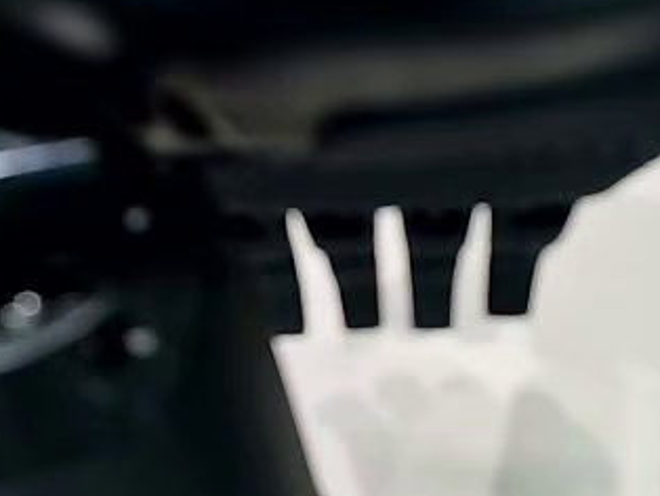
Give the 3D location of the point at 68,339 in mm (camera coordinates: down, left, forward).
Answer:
(9, 25, 64)

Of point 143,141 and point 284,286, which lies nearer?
point 143,141

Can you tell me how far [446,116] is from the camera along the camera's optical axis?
62 millimetres

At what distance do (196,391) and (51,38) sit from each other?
36 millimetres

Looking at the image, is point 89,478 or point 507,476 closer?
point 89,478

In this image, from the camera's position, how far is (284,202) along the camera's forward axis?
7.6 centimetres

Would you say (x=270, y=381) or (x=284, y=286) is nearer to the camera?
(x=270, y=381)

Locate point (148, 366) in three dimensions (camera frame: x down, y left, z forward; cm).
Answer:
(1.2, 1.8, 6.8)

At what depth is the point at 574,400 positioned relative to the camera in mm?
225

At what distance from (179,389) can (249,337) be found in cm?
1.3

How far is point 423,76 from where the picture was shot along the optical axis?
58 millimetres

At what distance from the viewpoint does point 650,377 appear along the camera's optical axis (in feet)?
0.77

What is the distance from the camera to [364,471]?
23.0cm

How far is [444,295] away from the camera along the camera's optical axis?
12.4 cm

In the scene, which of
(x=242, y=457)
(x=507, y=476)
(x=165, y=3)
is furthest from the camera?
(x=507, y=476)

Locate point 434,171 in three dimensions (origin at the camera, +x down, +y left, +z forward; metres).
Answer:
(-0.008, -0.011, 0.069)

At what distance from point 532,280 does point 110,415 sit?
0.09m

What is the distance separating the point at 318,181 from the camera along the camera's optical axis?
7.2cm

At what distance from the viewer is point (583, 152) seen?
66 mm

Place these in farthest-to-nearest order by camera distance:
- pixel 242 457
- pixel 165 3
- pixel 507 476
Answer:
pixel 507 476, pixel 242 457, pixel 165 3

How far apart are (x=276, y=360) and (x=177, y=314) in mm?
21

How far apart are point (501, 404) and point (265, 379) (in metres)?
0.16
